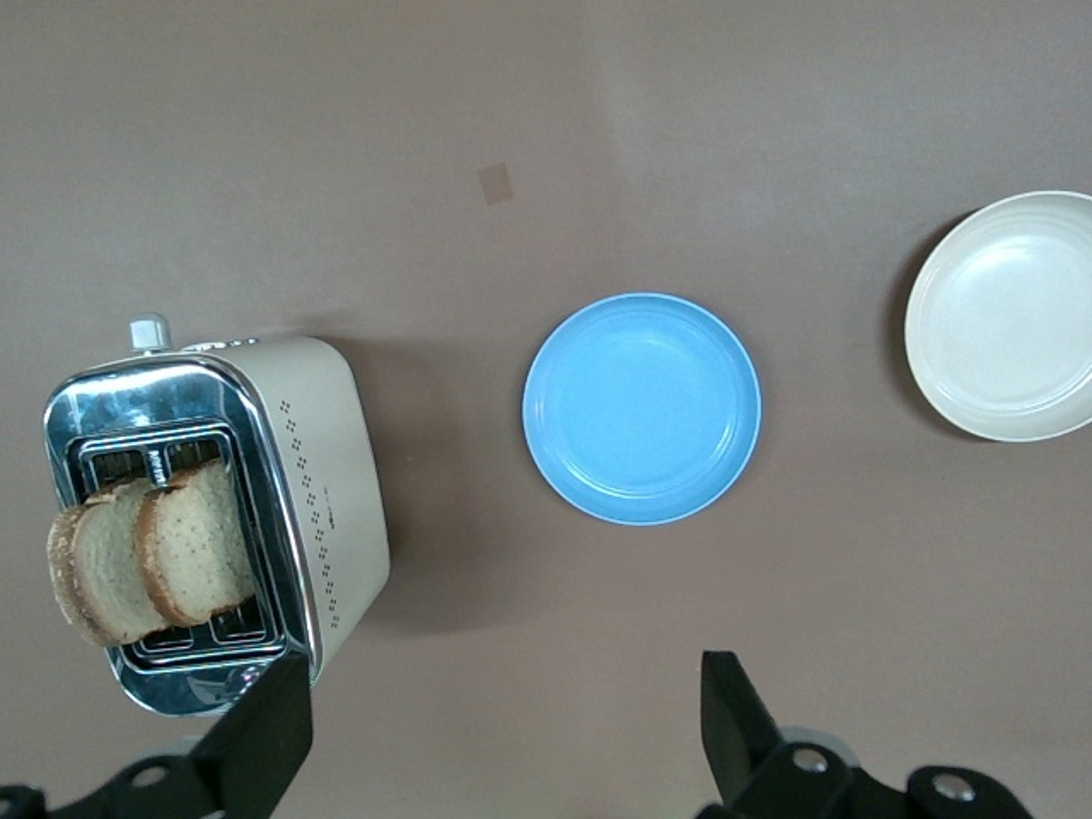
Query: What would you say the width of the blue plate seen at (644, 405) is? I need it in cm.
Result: 20.0 cm
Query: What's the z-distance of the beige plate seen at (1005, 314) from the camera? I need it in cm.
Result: 52.9 cm
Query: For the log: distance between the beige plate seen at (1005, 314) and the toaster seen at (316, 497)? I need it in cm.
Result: 55.4 cm
